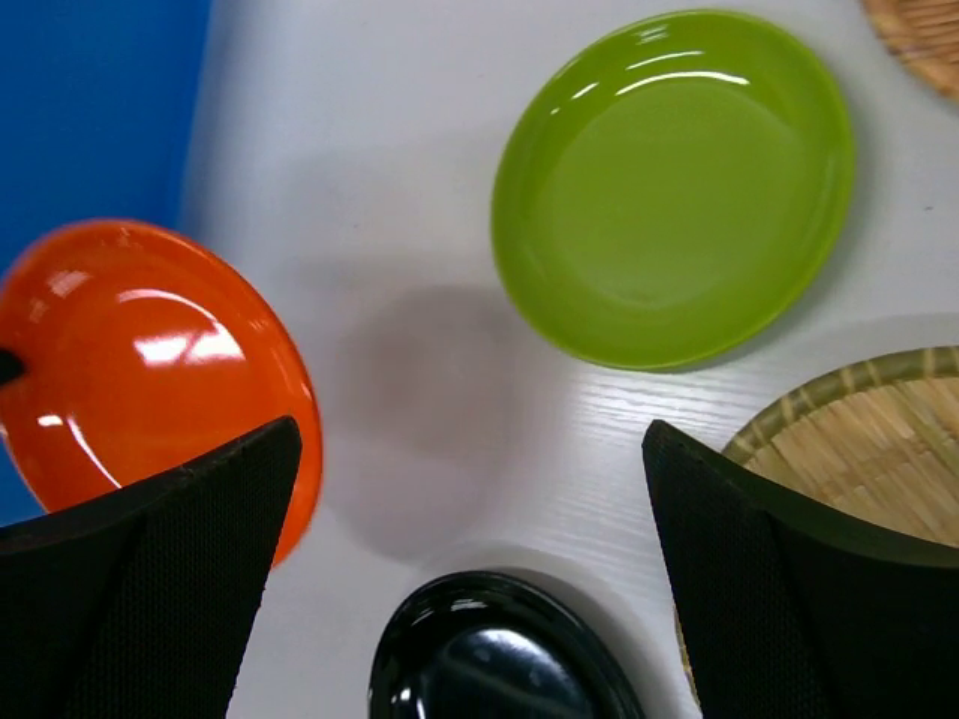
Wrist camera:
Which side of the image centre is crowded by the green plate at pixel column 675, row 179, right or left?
right
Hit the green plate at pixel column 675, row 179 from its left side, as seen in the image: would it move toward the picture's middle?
no
